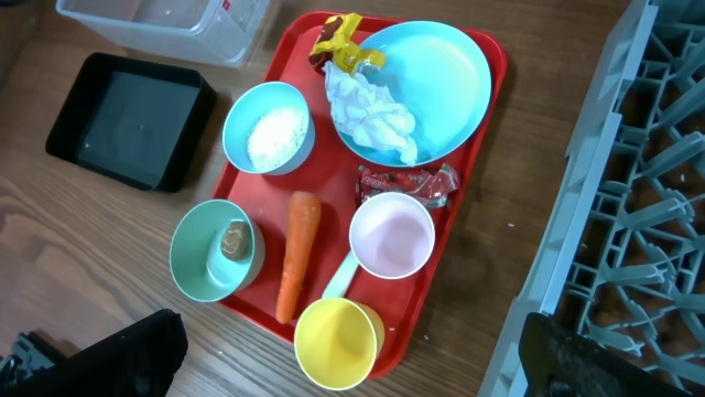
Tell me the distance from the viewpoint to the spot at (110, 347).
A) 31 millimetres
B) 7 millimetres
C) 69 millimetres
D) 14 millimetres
C) 69 millimetres
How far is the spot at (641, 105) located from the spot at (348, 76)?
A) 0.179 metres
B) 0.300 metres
B) 0.300 metres
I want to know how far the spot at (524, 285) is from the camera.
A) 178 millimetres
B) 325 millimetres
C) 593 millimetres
B) 325 millimetres
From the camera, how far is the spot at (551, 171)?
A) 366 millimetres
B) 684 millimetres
A) 366 millimetres
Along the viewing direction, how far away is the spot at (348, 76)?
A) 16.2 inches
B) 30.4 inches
A) 16.2 inches
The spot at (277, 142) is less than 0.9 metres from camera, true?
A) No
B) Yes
B) Yes
